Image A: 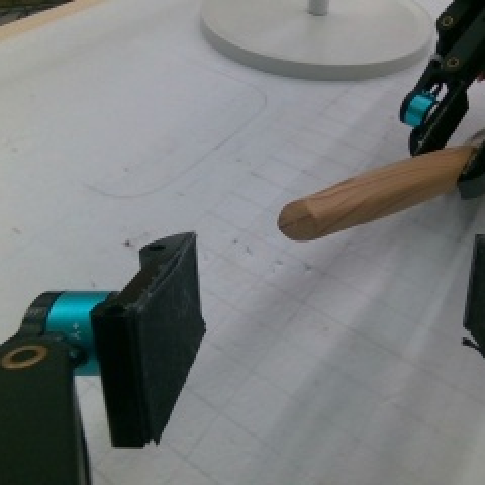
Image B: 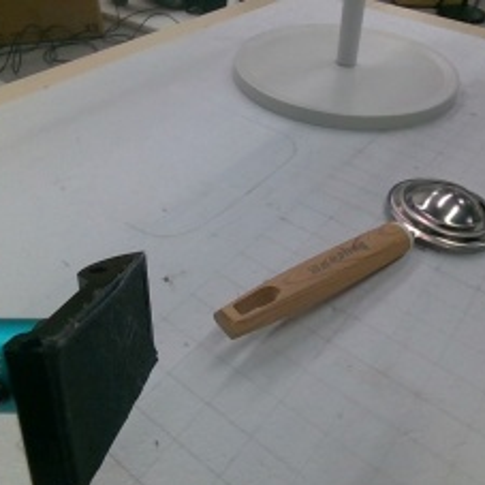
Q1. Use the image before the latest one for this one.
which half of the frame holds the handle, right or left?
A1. right

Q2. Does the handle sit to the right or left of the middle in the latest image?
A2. right

